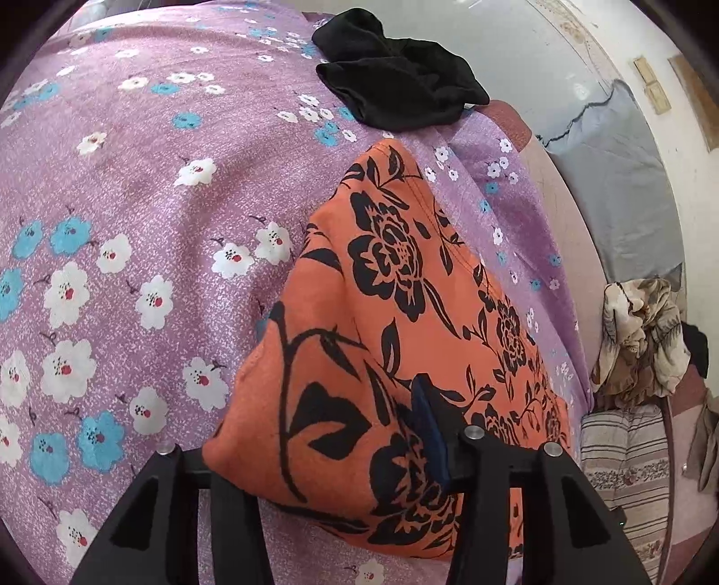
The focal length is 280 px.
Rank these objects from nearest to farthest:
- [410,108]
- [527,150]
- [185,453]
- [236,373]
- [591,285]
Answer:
1. [185,453]
2. [236,373]
3. [410,108]
4. [527,150]
5. [591,285]

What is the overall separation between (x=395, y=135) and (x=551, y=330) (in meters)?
0.468

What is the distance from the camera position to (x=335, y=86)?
252 millimetres

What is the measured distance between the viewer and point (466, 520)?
0.049m

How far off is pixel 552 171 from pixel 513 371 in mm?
435

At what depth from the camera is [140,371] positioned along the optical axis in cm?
7.4

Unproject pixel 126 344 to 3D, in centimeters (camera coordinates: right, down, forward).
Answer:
(-8.5, 1.3, 7.3)

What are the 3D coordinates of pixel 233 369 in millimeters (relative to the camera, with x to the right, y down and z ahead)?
(-50, 24, 100)

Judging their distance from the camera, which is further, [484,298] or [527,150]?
[527,150]

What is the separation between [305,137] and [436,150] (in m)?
0.248

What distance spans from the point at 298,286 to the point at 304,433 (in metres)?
0.048

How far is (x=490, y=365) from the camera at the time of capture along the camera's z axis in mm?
199

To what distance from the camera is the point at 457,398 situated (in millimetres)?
156

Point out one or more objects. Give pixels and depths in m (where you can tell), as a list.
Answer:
- beige patterned cloth (638, 333)
- purple flowered bedspread (135, 203): 0.089 m
- orange floral garment (405, 324): 0.146 m
- black garment (400, 90): 0.283 m
- striped pillow (625, 455)

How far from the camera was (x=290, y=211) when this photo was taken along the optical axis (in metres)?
0.151

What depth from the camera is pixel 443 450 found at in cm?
7.4

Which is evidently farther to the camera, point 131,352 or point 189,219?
point 189,219

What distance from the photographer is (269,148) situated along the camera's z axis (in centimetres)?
16.1
